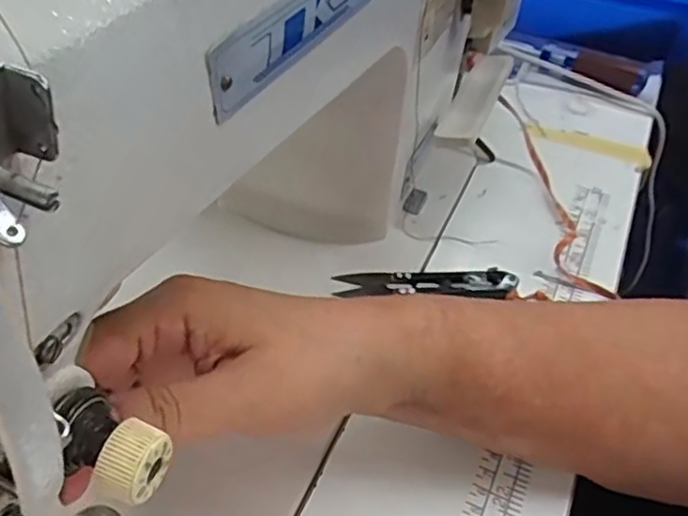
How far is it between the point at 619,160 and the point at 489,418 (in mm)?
307

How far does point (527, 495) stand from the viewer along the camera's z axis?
12.21 inches

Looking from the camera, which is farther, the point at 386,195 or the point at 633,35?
the point at 633,35

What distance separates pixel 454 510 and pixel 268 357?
0.423ft

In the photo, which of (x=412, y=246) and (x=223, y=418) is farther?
(x=412, y=246)

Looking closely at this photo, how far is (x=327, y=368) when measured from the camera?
0.777 feet

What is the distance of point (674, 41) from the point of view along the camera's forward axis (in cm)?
60.8

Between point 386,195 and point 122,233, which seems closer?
point 122,233

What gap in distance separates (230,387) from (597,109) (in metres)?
0.445

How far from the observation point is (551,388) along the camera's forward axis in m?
0.278

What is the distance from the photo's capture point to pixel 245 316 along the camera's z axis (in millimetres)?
239

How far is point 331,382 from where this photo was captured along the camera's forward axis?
23.9 cm

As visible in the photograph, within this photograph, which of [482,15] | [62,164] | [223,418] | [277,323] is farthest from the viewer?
[482,15]

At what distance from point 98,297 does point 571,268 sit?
1.059 feet

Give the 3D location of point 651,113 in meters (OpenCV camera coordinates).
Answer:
(0.244, -0.114, 0.560)

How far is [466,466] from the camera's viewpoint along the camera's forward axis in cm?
31.8

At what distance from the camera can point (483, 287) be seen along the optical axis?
0.401 meters

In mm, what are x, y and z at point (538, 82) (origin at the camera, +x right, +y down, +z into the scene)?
(163, -148, 588)

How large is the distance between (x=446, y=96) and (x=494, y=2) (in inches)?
4.72

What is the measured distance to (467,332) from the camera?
27.1 centimetres

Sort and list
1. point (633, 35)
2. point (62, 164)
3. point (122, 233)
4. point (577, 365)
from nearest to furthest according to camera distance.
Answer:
1. point (62, 164)
2. point (122, 233)
3. point (577, 365)
4. point (633, 35)

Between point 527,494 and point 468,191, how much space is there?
0.226 metres

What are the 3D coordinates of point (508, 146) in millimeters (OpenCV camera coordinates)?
(118, -80, 505)
